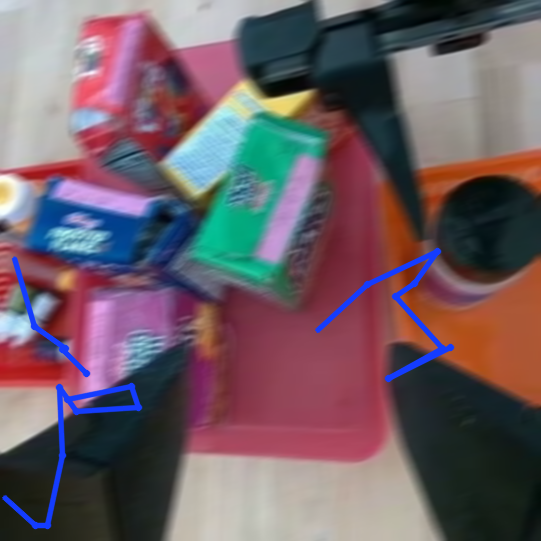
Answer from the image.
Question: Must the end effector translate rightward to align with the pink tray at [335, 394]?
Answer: yes

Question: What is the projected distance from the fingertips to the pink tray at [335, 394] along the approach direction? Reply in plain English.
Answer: Measured along the approach axis, the fingertips are short of the pink tray at [335, 394] by 6.7 in.

